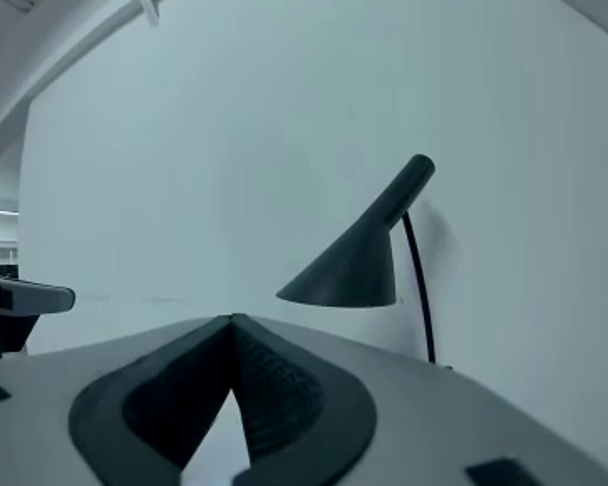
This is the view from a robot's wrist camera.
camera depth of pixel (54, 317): 70 centimetres
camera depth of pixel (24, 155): 75 centimetres
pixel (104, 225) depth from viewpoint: 63 centimetres
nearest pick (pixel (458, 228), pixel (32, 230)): pixel (458, 228)
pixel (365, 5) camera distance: 48 centimetres
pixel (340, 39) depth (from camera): 50 centimetres
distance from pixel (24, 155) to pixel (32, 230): 49 centimetres
